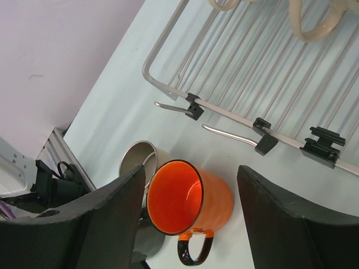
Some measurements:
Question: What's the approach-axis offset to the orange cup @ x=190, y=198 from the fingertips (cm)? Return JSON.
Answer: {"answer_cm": 6.9}

